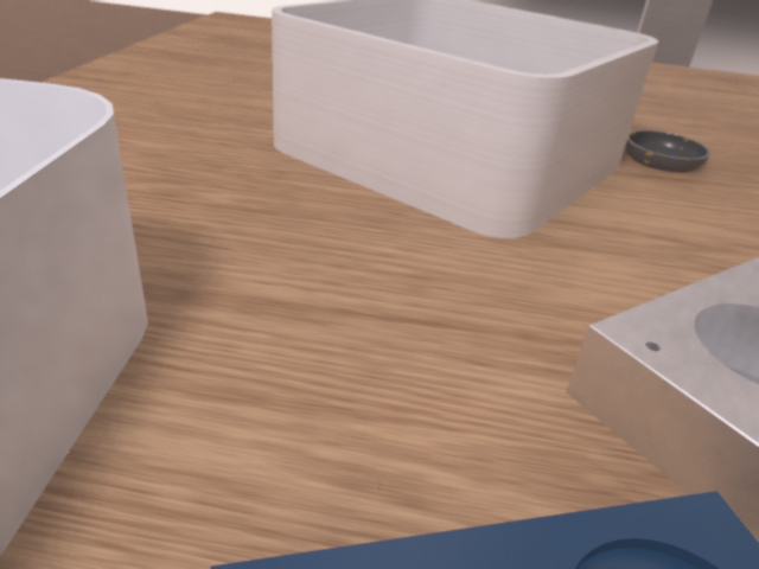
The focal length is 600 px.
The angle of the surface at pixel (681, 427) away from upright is 0 degrees.
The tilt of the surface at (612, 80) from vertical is 0 degrees.
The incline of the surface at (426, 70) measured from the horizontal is 90 degrees.
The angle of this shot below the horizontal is 33 degrees.
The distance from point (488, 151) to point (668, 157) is 189 millimetres.
